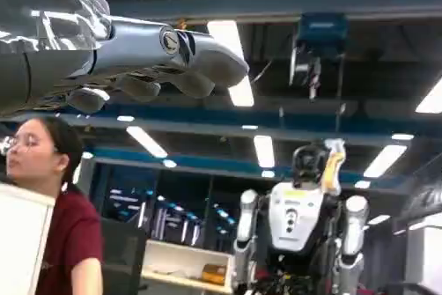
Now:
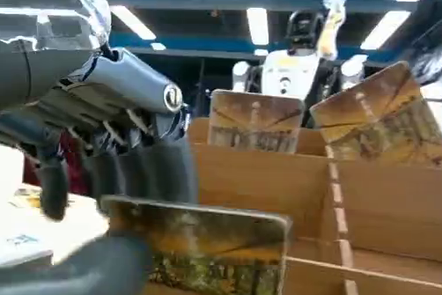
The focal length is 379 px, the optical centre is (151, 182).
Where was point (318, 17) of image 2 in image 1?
[320, 154]
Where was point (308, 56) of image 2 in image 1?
[313, 191]
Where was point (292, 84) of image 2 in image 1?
[299, 216]
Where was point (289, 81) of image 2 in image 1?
[295, 213]
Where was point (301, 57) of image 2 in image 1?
[306, 191]
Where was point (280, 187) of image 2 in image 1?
out of view
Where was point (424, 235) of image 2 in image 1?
out of view
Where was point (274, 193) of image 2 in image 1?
out of view
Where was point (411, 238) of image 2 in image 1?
out of view
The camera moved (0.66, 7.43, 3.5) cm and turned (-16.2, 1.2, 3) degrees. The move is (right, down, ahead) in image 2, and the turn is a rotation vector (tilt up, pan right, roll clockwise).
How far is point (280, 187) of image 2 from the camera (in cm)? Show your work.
In image 1: out of view, so can't triangulate
Depth by eye ≈ 23.1 cm
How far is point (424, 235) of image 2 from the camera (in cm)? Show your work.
In image 1: out of view, so can't triangulate
Depth by eye ≈ 21.0 cm
